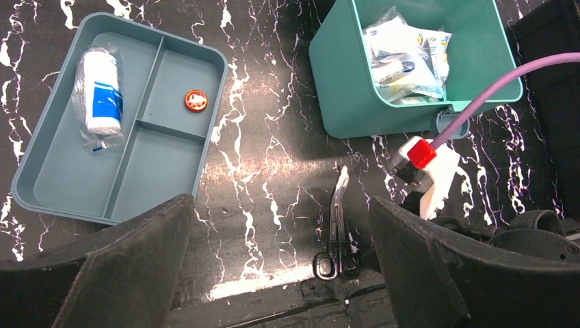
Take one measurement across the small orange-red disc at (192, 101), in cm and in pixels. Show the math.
Real size: about 2.5 cm
Edges: (185, 101), (207, 101)
Size in the image = 207 - 185 = 22 px
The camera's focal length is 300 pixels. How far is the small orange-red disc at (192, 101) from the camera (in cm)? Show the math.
Distance from the camera = focal length * real size / size in the image = 300 * 2.5 / 22 = 34.1 cm
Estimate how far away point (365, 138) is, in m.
0.42
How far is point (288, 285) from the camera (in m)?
0.34
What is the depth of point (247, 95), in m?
0.38
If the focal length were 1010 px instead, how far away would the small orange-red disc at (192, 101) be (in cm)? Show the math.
Distance from the camera = focal length * real size / size in the image = 1010 * 2.5 / 22 = 114.8 cm
